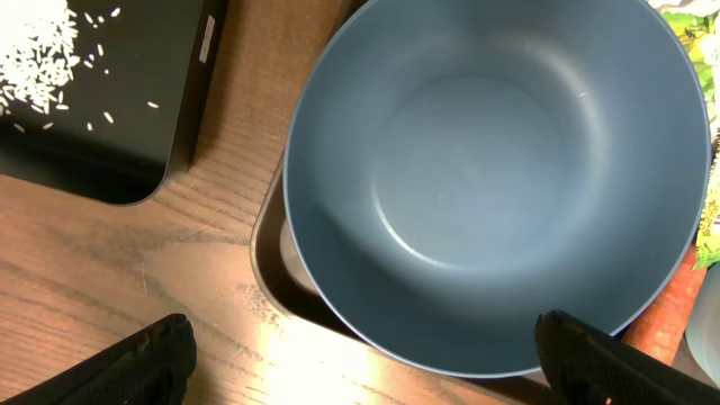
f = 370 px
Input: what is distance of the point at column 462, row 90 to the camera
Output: 20.5 centimetres
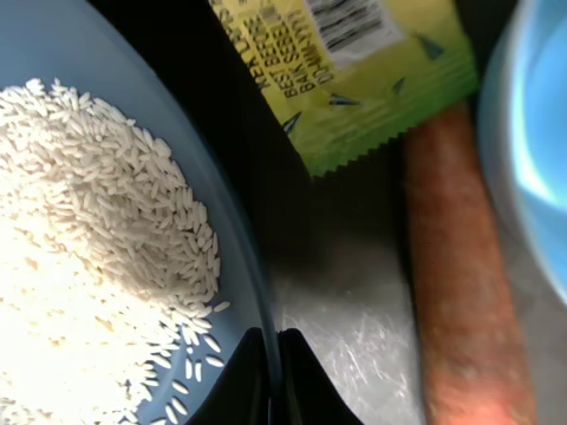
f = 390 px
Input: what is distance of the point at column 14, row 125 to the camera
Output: 11.9 centimetres
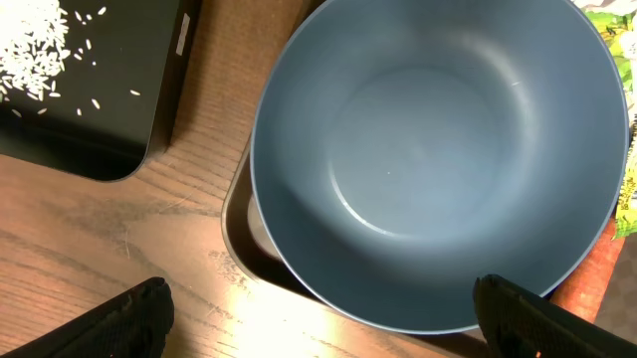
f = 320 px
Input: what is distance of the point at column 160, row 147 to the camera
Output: 20.0 centimetres
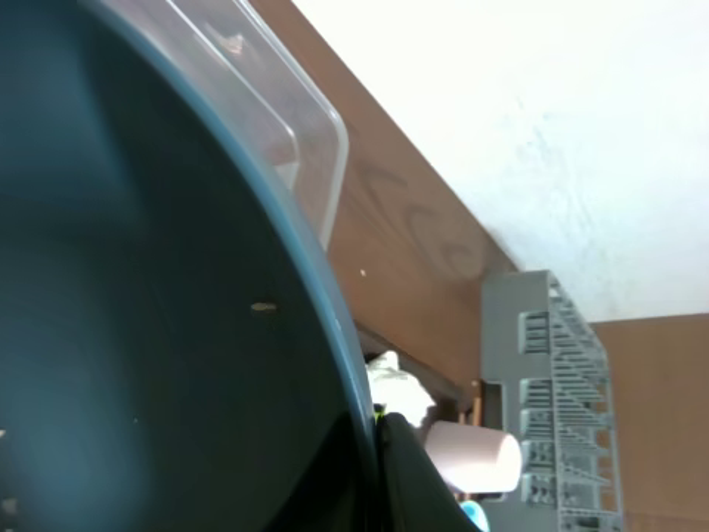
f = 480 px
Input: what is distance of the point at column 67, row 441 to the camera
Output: 14.6 centimetres
